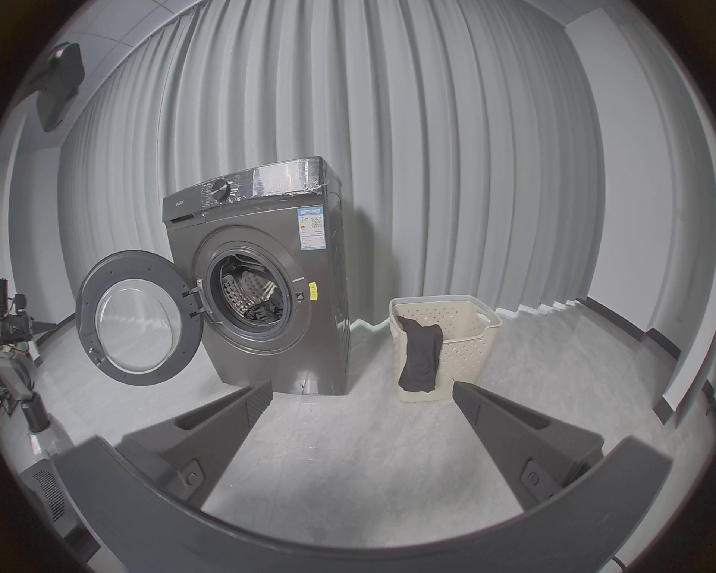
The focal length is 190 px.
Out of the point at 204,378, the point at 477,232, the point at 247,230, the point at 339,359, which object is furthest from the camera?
the point at 477,232

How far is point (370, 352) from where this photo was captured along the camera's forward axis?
1.016 metres

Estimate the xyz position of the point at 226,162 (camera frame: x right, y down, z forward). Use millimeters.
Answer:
(-743, -696, 844)

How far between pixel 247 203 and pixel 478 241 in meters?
1.168

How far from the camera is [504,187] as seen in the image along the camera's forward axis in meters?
0.905

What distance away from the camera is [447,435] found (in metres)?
0.544

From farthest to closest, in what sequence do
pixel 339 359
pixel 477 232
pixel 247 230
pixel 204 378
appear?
pixel 477 232, pixel 204 378, pixel 339 359, pixel 247 230

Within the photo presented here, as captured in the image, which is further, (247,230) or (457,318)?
(457,318)

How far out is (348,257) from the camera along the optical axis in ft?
3.530

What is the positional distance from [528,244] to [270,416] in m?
1.719

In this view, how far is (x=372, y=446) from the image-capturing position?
1.764 feet

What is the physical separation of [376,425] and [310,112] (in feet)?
4.897

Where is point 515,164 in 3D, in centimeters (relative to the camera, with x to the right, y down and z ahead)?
(93.3, -72.6, 83.8)

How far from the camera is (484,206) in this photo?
0.956m

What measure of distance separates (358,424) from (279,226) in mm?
719

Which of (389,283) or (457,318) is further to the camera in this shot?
(389,283)

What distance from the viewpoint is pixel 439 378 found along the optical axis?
633 mm

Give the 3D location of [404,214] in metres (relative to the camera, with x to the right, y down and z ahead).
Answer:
(0.249, -0.395, 1.021)

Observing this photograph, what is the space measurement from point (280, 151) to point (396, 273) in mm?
967

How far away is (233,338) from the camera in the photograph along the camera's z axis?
64.9 cm

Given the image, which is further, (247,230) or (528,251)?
(528,251)

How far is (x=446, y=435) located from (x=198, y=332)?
0.960 m

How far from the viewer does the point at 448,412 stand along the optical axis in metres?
0.631
